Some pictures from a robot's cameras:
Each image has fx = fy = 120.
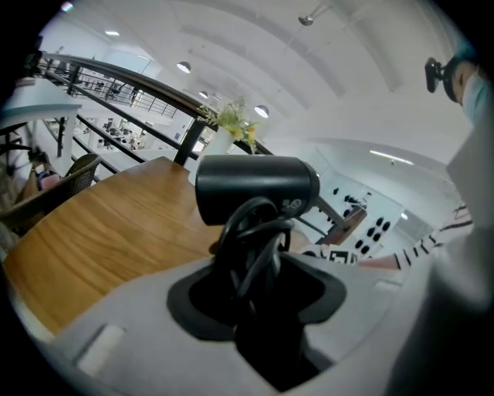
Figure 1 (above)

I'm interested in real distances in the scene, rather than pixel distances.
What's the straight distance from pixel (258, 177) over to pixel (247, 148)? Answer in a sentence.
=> I'd say 499 mm.
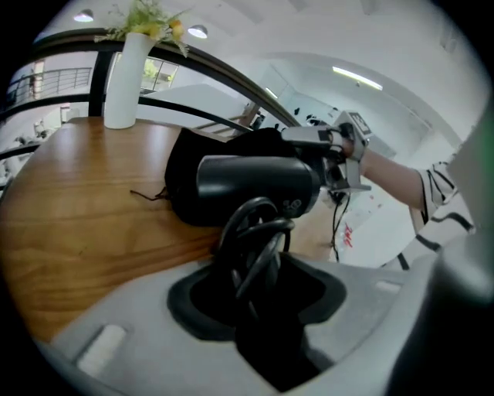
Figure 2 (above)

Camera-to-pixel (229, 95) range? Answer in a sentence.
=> The depth is 1652 mm.
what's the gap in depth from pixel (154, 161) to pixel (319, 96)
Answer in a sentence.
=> It's 2406 mm deeper.
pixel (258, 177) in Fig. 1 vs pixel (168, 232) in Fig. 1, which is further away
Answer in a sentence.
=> That's pixel (168, 232) in Fig. 1.
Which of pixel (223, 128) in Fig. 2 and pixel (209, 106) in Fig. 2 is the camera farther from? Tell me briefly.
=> Farther: pixel (223, 128) in Fig. 2
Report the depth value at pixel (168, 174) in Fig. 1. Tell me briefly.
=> 367 mm from the camera.
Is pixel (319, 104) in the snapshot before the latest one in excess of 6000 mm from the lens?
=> nope
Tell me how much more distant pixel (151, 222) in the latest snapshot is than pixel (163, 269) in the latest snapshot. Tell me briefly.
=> 25 mm farther.
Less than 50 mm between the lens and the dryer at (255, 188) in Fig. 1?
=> nope
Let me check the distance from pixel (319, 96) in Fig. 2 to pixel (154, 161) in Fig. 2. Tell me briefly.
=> About 4440 mm, straight-line.
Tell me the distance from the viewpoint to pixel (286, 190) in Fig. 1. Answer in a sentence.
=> I'd say 111 mm.
